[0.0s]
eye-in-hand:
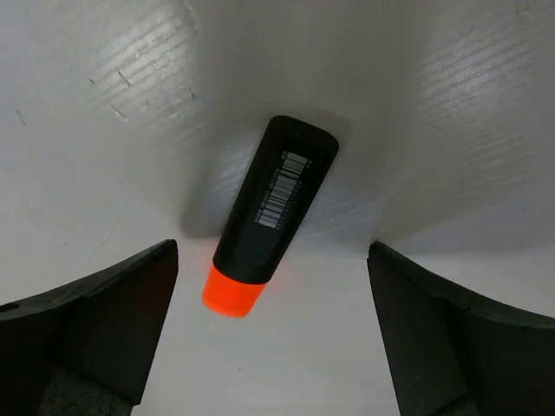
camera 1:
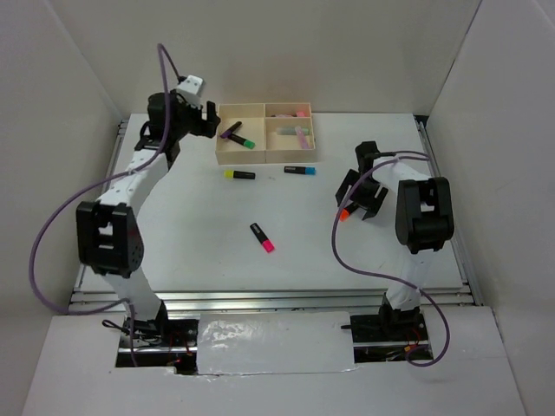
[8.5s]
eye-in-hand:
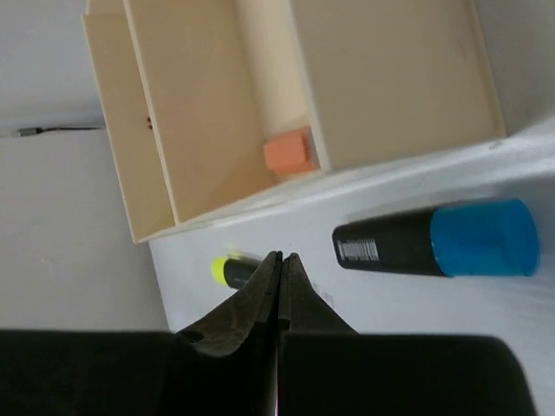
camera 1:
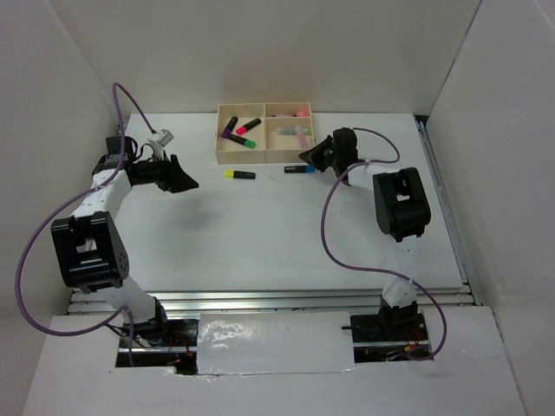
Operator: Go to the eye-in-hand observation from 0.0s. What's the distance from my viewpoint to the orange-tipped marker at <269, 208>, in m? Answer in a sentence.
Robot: It's roughly 0.119 metres from the lens.
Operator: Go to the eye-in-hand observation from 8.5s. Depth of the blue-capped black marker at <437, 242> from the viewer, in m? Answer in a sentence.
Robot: Its depth is about 0.149 metres.
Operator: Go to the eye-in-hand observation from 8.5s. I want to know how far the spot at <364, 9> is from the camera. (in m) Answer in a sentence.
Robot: It's 0.111 metres away.
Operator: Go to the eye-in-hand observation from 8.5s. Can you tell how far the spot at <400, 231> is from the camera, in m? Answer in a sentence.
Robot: The depth is 0.168 metres.
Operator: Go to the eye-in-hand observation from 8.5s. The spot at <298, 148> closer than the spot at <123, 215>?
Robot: yes
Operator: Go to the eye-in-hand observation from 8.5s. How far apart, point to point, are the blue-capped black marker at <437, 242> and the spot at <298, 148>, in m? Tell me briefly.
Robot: 0.089 metres
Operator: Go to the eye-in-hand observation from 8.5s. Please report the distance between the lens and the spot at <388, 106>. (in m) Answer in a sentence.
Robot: I'd say 0.111 metres.
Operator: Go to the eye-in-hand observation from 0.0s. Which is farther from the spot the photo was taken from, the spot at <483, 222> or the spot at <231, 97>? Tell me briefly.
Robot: Farther: the spot at <483, 222>
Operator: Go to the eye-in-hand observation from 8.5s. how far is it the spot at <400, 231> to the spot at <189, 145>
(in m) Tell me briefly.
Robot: 0.142 metres or so.
